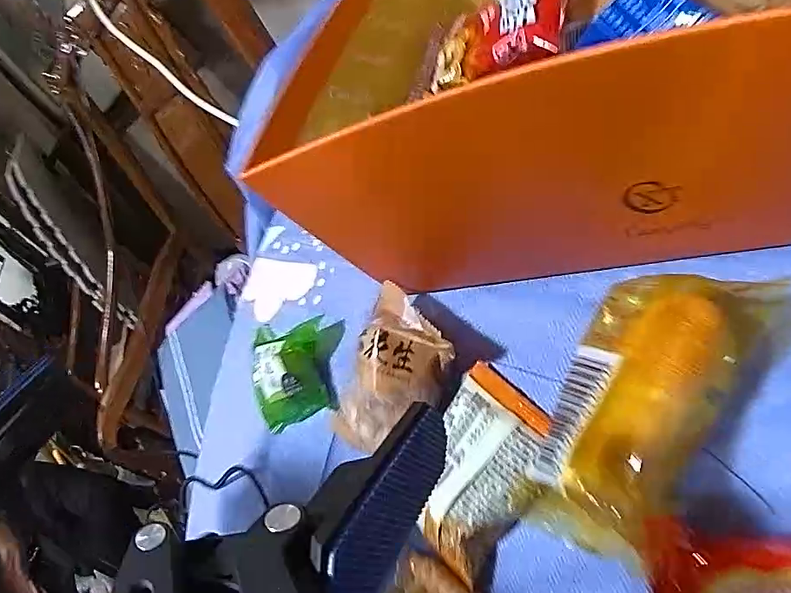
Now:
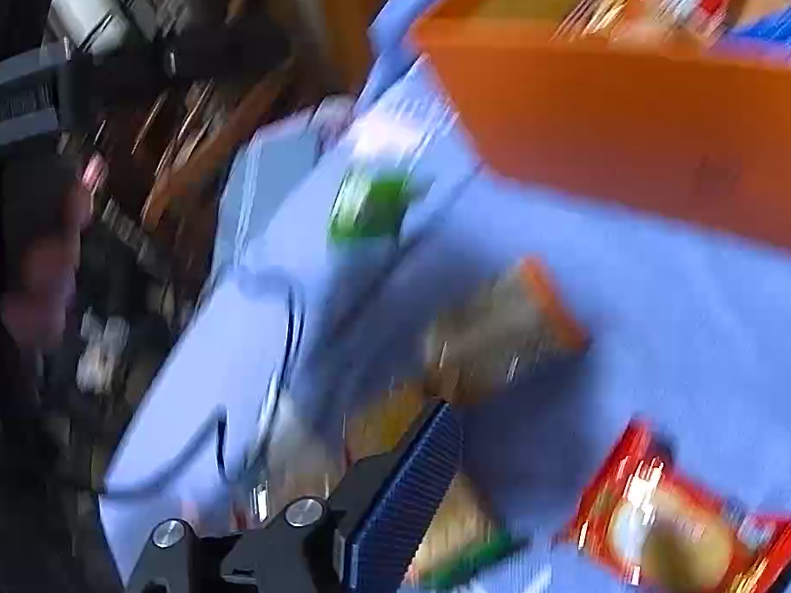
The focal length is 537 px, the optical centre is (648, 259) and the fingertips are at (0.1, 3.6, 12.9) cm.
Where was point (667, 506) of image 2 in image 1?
[745, 586]
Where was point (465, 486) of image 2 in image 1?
out of view
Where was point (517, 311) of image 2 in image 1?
[487, 432]
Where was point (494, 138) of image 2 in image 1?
[384, 251]
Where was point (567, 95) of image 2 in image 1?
[441, 172]
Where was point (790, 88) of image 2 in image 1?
[685, 55]
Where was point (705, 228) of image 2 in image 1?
[657, 264]
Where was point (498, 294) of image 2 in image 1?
[459, 422]
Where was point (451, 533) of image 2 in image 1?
out of view
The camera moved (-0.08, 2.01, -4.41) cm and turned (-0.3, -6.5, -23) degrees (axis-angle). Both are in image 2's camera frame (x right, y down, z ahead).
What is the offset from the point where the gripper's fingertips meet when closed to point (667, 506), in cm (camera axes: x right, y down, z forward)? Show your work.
In image 1: (745, 586)
Lens distortion: too large to triangulate
Estimated depth ≈ 18.1 cm
Right of the camera ≈ 0.7 cm
Down from the camera ≈ 9.0 cm
Offset = (right, down, depth) - fingertips = (0.7, 9.0, 18.1) - (0.1, 3.6, 12.9) = (0.6, 5.4, 5.2) cm
Would closing now pinch that exact spot? no
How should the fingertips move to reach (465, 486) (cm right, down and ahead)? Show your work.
In image 1: out of view, so can't triangulate
Estimated depth ≈ 20.6 cm
Right of the camera ≈ -7.8 cm
Down from the camera ≈ 9.8 cm
Offset = (right, down, depth) - fingertips = (-7.8, 9.8, 20.6) - (0.1, 3.6, 12.9) = (-7.9, 6.2, 7.7) cm
Would closing now pinch that exact spot? no
